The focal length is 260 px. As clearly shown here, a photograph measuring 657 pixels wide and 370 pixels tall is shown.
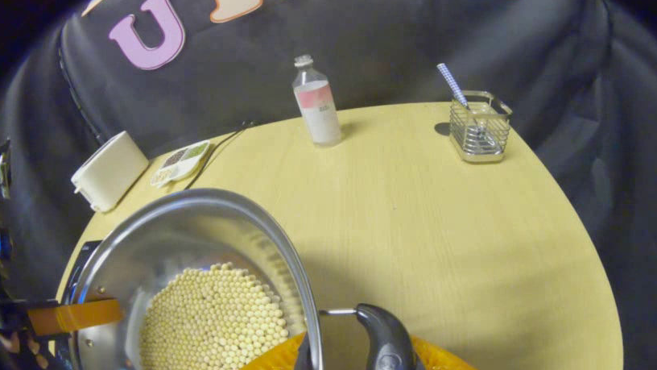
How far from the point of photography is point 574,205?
592 millimetres

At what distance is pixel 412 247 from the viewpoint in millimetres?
270

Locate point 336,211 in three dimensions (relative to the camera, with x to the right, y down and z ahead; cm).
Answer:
(1.1, 4.0, 34.7)

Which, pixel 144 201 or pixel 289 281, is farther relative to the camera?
pixel 144 201

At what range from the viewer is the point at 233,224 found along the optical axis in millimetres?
192

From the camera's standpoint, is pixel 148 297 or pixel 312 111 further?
pixel 312 111

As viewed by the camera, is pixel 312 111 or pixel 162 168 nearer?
pixel 312 111

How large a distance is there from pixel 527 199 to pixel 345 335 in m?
0.299

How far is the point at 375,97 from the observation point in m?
0.592

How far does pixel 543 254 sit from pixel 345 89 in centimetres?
55.0

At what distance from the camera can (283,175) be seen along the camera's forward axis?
455 millimetres

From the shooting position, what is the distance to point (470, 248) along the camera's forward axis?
0.247 metres

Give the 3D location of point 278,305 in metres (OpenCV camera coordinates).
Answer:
(-0.041, 0.105, 0.182)

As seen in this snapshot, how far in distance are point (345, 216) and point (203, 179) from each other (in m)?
0.363

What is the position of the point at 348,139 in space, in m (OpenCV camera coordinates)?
(0.037, -0.102, 0.499)

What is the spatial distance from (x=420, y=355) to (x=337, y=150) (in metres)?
0.417

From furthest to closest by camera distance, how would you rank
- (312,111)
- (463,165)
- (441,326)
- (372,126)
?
(372,126)
(312,111)
(463,165)
(441,326)

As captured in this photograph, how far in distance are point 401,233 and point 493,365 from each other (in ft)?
0.641

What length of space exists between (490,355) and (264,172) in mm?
467

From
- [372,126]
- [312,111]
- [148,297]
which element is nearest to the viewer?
[148,297]

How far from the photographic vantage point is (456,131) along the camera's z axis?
1.236ft

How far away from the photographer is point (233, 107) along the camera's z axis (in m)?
0.656

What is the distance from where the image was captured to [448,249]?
255 mm
